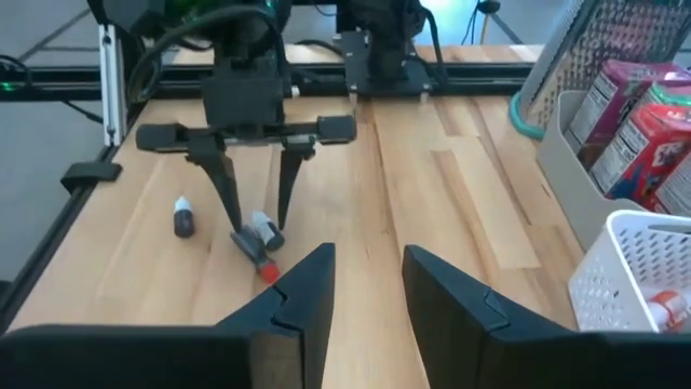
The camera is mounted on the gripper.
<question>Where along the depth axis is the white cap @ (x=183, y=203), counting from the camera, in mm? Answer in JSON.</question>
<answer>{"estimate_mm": 363}</answer>
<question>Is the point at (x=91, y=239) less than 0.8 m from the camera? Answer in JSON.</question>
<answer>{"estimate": true}</answer>
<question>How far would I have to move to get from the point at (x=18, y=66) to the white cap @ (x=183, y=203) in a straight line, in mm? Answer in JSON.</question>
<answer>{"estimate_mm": 412}</answer>
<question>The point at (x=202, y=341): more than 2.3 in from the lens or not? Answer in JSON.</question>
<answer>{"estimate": false}</answer>
